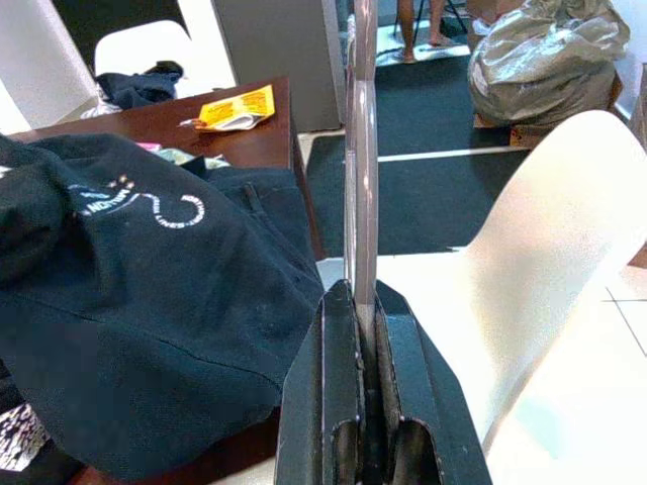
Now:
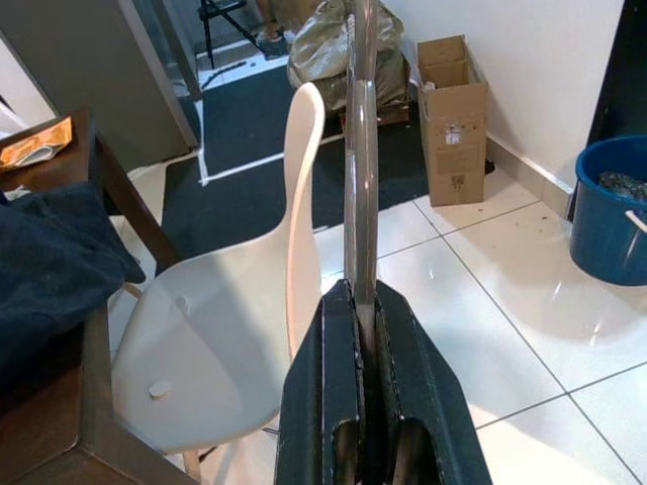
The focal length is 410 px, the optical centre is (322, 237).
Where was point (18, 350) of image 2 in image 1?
[235, 419]
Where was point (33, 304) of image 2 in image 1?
[251, 348]
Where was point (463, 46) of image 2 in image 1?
out of view
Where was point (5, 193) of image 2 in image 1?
[205, 160]
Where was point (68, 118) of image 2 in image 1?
[268, 86]
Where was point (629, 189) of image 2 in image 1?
out of view
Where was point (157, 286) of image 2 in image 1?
hidden
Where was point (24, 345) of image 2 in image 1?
[243, 415]
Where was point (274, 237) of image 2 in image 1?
[443, 265]
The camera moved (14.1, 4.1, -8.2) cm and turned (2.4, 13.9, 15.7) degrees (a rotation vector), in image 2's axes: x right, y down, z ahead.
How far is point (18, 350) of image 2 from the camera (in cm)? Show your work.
Match in image 1: (235, 419)
Lens distortion: small
With the camera's turn undone = (235, 419) rotated by (-2.4, -13.9, -15.7) degrees = (184, 486)
Disparity in x = 184 - 18 = 166 px
Pixels from centre = 184 - 322 = -138 px
Depth = (focal length * move right - pixels from centre * move ahead) / disparity = (410 * 14.1 - (-138) * (-8.2)) / 166 = (5781 - 1131.6) / 166 = 4649.4 / 166 = 28.0 cm
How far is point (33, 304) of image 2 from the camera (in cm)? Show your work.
Match in image 1: (251, 348)
Lens distortion: small
With the camera's turn undone = (251, 348) rotated by (-2.4, -13.9, -15.7) degrees = (181, 405)
Disparity in x = 181 - 33 = 148 px
Pixels from centre = 181 - 322 = -141 px
Depth = (focal length * move right - pixels from centre * move ahead) / disparity = (410 * 14.1 - (-141) * (-8.2)) / 148 = (5781 - 1156.2) / 148 = 4624.8 / 148 = 31.2 cm
